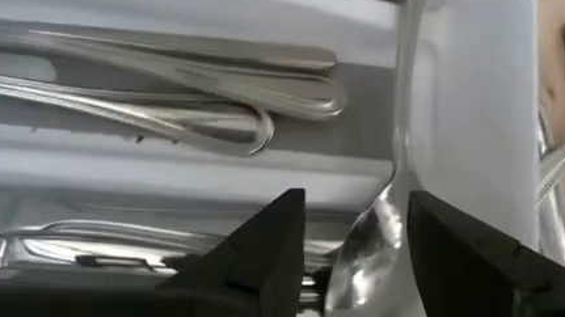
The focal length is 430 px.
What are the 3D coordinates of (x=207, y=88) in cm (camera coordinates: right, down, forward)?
(-2.4, -2.3, 13.9)

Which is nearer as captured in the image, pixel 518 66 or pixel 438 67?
pixel 518 66

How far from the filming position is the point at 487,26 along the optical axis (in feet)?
0.412

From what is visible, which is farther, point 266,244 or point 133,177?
point 133,177

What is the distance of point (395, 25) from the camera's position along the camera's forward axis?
0.143 m

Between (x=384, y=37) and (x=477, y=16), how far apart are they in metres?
0.031

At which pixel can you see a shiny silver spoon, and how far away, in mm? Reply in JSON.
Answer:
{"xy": [370, 250], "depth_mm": 138}

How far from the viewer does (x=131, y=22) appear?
0.451 feet

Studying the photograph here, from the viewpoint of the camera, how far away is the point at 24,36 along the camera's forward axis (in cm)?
13.2

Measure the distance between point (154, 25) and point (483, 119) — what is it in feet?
0.354

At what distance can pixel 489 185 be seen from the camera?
4.70 inches

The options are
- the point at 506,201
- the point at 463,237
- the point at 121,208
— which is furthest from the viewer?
the point at 121,208

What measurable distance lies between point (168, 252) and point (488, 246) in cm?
9.6

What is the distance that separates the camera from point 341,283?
0.139 meters

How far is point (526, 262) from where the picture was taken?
6.5 centimetres

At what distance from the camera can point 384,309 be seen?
13.9cm

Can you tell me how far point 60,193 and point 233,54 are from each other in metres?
0.069

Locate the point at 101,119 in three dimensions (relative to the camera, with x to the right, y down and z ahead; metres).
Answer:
(-0.057, -0.012, 0.136)
